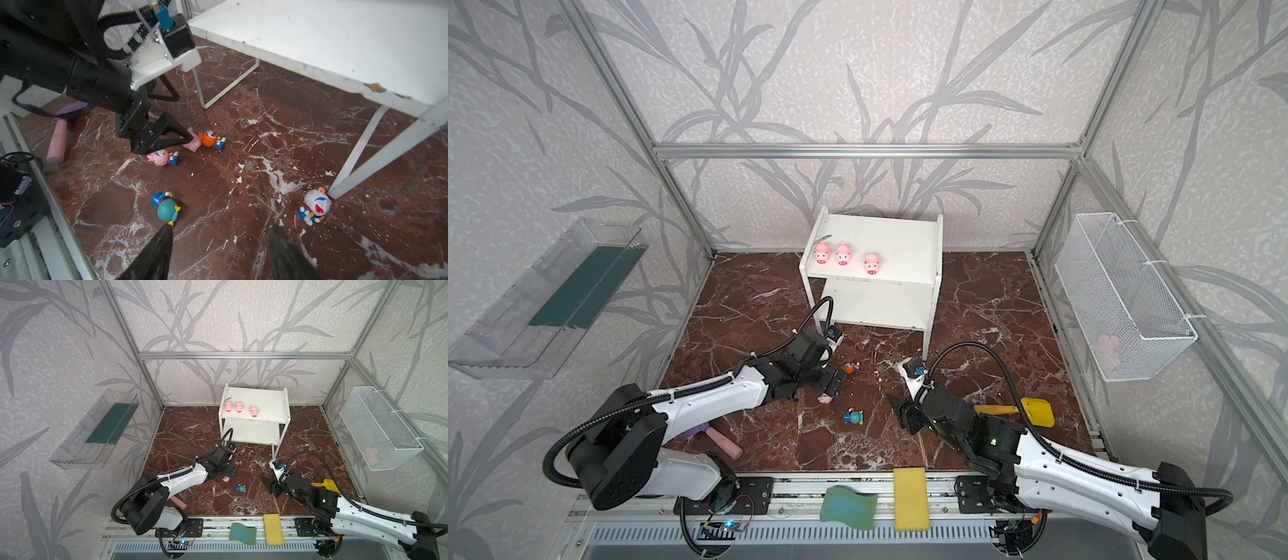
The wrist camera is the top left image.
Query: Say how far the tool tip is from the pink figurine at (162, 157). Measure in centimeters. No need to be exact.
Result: Roughly 21 cm
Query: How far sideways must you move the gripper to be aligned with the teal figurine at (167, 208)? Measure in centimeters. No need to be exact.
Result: Left: 7 cm
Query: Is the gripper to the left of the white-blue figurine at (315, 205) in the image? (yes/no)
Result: Yes
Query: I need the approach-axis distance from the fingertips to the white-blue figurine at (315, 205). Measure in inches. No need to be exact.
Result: Roughly 3 in
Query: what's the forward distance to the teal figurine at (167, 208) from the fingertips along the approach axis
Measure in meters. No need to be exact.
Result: Roughly 0.10 m
